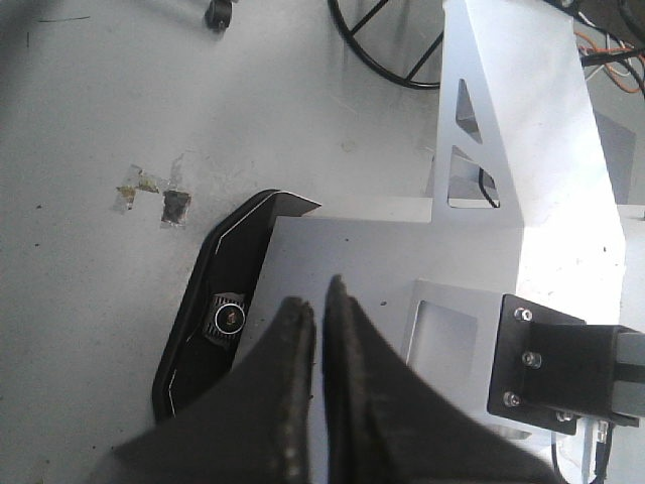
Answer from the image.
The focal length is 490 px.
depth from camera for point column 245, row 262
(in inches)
34.5 inches.
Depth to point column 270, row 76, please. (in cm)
109.4 centimeters.
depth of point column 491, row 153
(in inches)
16.6 inches.
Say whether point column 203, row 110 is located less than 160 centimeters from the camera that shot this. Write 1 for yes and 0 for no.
1
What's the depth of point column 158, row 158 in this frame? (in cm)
97.2 centimeters.
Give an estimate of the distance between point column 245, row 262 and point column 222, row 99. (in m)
0.376 meters.
